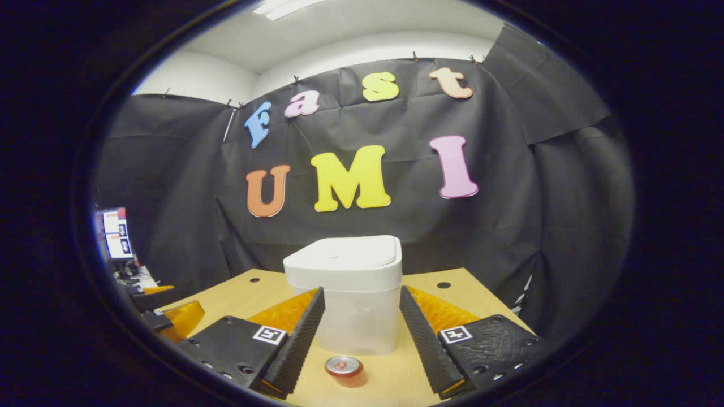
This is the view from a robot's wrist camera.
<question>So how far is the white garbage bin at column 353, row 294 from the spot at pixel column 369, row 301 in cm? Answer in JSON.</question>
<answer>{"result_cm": 2.7}</answer>
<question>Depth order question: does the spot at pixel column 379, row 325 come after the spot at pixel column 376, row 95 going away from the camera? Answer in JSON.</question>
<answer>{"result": false}</answer>
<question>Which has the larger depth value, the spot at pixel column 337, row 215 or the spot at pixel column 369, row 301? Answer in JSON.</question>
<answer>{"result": "spot at pixel column 337, row 215"}</answer>
